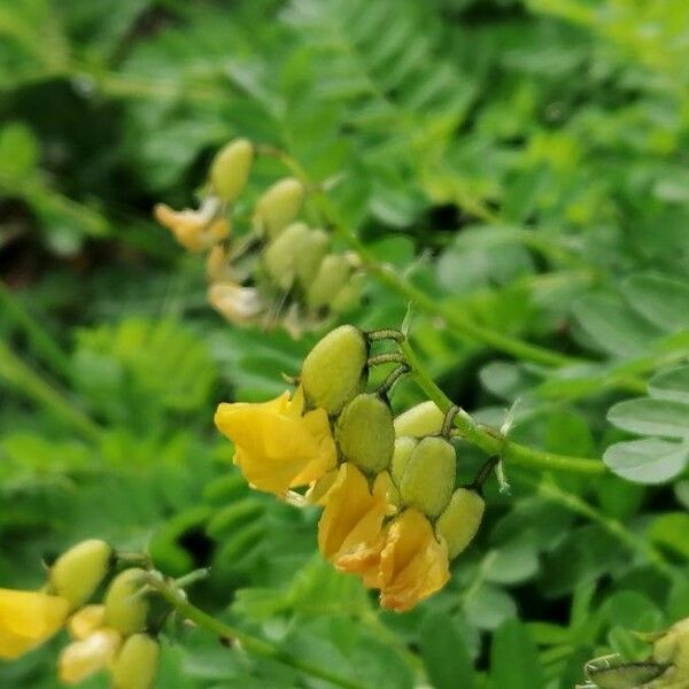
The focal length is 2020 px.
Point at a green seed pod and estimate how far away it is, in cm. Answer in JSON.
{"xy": [335, 369], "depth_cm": 26.6}
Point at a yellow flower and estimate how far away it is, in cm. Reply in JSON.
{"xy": [278, 441], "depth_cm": 25.4}
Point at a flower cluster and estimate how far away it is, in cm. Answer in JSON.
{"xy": [360, 470], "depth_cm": 26.1}
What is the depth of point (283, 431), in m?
0.26
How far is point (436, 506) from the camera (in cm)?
26.6
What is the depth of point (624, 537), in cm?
32.8
